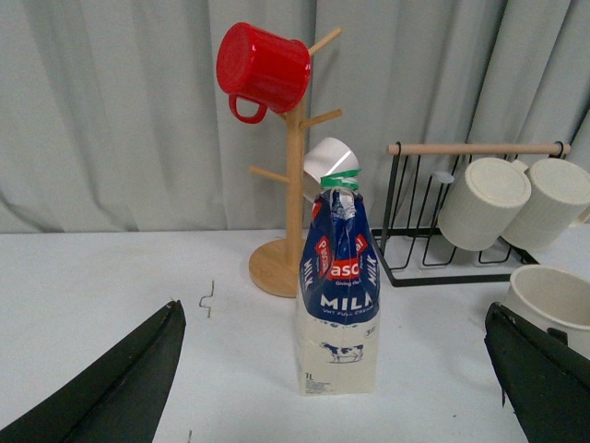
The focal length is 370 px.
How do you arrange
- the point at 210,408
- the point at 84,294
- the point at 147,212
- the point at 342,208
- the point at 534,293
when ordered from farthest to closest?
the point at 147,212, the point at 84,294, the point at 534,293, the point at 210,408, the point at 342,208

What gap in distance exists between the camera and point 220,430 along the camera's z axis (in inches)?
13.02

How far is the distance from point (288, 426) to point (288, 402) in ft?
0.078

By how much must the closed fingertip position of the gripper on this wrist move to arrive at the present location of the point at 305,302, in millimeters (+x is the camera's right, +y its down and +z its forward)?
(0, 41, 203)

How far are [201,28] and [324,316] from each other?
0.369m

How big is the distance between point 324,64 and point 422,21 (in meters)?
0.130

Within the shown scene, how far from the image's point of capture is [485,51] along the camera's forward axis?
480 mm

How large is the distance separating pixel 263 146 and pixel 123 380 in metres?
0.467

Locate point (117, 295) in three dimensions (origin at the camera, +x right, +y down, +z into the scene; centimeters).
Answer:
(-23.4, 9.0, 48.3)

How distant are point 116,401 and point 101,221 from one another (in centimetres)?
60.0

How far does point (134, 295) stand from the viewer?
0.483 m

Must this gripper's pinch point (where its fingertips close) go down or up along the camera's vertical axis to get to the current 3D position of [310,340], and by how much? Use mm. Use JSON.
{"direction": "down", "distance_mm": 75}

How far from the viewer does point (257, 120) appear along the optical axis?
0.394 meters

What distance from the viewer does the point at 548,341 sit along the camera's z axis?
0.269ft

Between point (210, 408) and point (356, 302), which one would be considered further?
point (210, 408)

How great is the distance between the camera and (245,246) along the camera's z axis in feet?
1.903

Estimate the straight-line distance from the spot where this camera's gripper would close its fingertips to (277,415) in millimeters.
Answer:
288

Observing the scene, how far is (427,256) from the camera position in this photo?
551mm

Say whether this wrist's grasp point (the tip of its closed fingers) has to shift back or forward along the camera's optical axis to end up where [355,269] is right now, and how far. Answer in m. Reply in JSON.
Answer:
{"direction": "forward", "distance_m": 0.161}

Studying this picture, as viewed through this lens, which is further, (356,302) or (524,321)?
(356,302)

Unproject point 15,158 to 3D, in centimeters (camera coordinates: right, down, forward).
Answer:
(-39.6, -9.7, 51.6)

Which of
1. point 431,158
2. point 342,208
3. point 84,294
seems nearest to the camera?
point 342,208

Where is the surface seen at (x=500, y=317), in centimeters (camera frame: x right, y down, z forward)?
(5.3, 2.3, 9.3)

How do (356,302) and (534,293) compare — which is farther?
(534,293)

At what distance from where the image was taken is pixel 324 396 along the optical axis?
0.360 m

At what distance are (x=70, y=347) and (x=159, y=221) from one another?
240mm

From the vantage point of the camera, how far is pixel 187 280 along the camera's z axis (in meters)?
0.511
